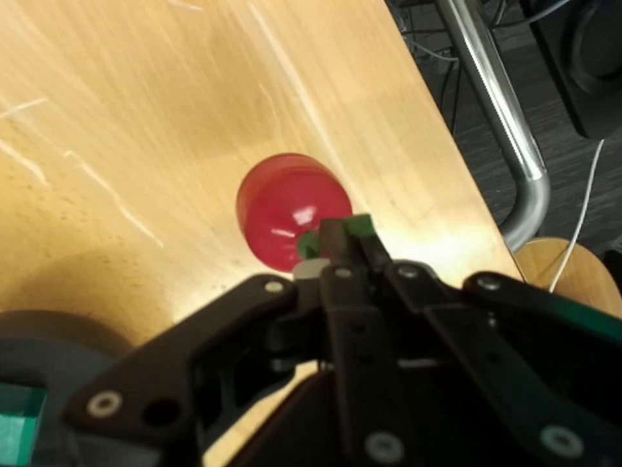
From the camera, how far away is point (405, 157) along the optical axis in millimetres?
314

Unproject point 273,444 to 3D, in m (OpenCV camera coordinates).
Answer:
(-0.006, 0.034, 0.076)

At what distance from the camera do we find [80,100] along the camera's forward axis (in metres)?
0.25

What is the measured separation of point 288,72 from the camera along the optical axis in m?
0.28

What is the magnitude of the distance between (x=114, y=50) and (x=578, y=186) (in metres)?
1.44

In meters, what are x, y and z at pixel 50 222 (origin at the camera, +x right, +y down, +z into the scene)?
(-0.153, -0.006, 0.269)

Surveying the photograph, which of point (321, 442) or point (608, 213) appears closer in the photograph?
point (321, 442)

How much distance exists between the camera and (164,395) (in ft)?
0.28

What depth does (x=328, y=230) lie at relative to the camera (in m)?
0.16

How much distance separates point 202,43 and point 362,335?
0.720 feet

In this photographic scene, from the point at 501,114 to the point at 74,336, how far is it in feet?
1.13

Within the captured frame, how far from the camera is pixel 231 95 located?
0.27 meters

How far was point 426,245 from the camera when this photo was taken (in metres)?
0.34

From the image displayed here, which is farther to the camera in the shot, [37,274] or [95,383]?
[37,274]

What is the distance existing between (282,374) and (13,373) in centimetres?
24.8

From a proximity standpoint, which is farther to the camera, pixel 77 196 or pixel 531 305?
pixel 77 196

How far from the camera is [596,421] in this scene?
0.08 metres

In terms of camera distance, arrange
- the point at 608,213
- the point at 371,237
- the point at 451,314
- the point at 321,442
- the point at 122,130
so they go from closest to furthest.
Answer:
1. the point at 321,442
2. the point at 451,314
3. the point at 371,237
4. the point at 122,130
5. the point at 608,213

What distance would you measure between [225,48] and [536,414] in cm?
24.6

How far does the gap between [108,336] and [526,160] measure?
1.116 ft

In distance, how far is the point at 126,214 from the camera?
0.28 metres

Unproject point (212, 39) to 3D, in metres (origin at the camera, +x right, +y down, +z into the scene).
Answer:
(-0.055, -0.108, 0.262)

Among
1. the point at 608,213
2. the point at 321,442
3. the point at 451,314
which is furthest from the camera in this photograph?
the point at 608,213
